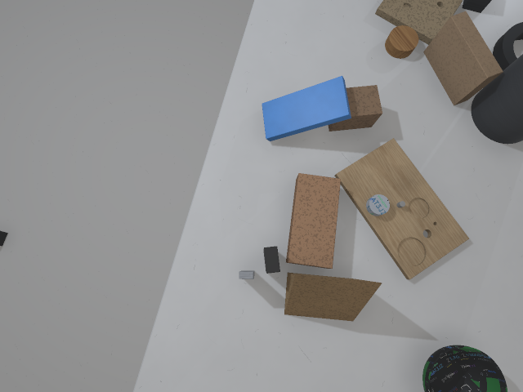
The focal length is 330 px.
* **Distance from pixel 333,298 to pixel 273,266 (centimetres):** 9.1
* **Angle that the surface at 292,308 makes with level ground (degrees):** 62
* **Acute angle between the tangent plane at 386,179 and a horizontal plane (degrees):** 0
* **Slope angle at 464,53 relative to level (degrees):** 90
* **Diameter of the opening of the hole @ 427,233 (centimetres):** 1.3
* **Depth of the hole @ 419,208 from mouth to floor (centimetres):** 0.4
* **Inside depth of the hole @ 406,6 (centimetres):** 0.4
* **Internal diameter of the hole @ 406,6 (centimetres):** 1.3
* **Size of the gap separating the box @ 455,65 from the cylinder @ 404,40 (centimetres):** 1.8
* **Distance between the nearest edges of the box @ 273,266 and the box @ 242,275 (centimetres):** 1.7
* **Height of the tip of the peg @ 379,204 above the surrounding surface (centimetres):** 1.5
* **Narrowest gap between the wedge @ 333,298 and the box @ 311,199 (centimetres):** 1.1
